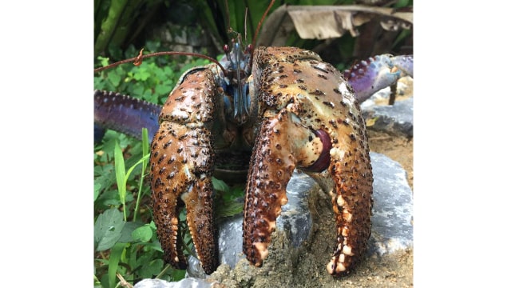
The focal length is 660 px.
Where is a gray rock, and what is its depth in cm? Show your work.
Pixel: (302, 219)
Opposite edges: (188, 259), (412, 198)
Size in pixels = √((412 − 188)² + (259 − 198)²) = 232 px
Real size ≈ 20.0 cm
Depth = focal length × real size / size in pixels = 660 × 20.0 / 232 = 56.9 cm
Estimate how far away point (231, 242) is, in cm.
53.7
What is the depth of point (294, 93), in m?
0.48
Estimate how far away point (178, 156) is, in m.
0.51
